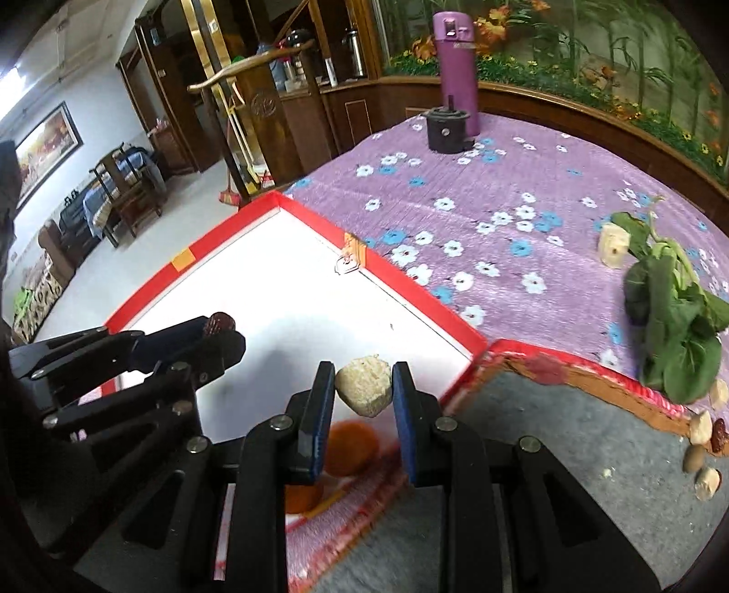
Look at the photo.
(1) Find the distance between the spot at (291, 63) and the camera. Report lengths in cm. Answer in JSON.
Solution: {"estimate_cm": 114.4}
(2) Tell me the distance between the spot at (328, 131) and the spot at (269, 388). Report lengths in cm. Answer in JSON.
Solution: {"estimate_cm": 95.6}
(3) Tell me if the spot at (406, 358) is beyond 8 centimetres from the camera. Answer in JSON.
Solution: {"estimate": true}
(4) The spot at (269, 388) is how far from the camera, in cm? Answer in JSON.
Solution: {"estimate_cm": 17.6}
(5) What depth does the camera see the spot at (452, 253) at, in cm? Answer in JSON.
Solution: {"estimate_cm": 23.1}
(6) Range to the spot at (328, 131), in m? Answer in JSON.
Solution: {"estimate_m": 0.864}
